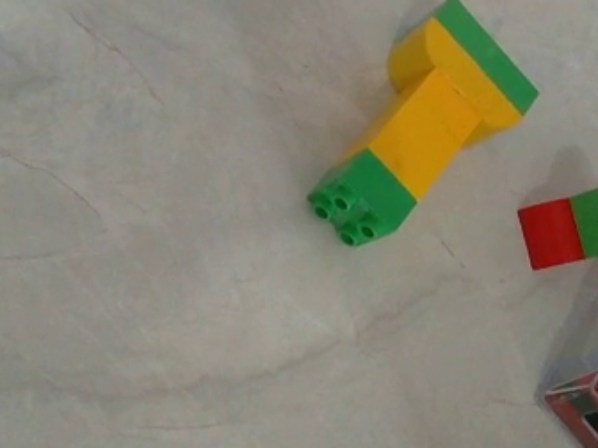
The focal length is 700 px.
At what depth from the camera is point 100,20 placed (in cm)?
28.1

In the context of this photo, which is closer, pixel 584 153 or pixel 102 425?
pixel 102 425

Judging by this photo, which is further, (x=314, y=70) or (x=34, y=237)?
(x=314, y=70)

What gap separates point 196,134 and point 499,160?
0.162 meters

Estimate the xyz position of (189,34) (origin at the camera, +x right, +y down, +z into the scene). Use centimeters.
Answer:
(-4.7, -8.1, 29.8)

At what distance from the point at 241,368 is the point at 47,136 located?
0.381 feet

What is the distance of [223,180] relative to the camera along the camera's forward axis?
11.38 inches

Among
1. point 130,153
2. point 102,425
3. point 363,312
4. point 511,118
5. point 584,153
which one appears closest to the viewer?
point 102,425

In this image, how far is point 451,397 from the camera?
12.39 inches

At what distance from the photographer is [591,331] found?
362 millimetres

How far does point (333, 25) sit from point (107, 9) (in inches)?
4.21

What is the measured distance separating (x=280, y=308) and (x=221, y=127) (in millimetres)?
80

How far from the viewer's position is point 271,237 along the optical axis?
0.293 metres

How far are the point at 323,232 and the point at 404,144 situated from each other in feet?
0.167

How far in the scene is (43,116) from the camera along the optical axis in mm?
262

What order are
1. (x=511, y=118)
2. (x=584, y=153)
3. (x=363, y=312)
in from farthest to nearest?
1. (x=584, y=153)
2. (x=511, y=118)
3. (x=363, y=312)

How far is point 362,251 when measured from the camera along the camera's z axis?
1.021 ft

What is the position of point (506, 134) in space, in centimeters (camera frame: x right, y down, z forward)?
(10.8, -4.7, 36.7)

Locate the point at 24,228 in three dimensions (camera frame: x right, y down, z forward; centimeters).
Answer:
(-9.9, 0.2, 25.0)

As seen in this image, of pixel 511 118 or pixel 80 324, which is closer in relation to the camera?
pixel 80 324

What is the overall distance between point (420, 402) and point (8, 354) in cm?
17.2

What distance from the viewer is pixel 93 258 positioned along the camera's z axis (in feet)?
0.848

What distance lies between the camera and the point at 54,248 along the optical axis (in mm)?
253
